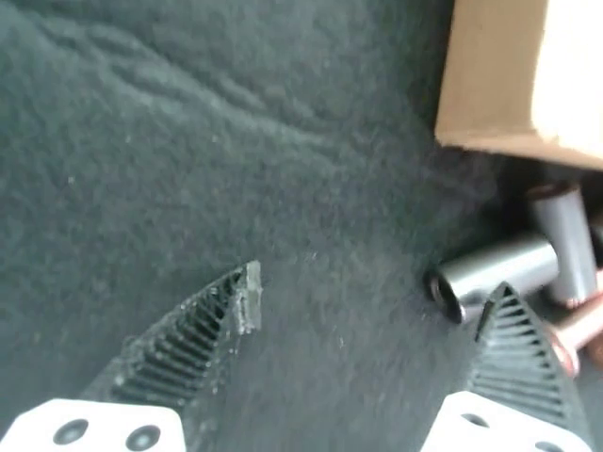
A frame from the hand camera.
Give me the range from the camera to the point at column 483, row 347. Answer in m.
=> roughly 0.091 meters
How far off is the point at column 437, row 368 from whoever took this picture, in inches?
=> roughly 5.5 inches
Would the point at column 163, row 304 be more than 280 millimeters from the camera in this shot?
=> no
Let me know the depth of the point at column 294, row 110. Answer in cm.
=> roughly 12.0 centimeters
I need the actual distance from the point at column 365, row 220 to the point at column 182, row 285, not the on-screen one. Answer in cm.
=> roughly 5.7 centimeters
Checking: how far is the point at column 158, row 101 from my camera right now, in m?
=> roughly 0.113 meters
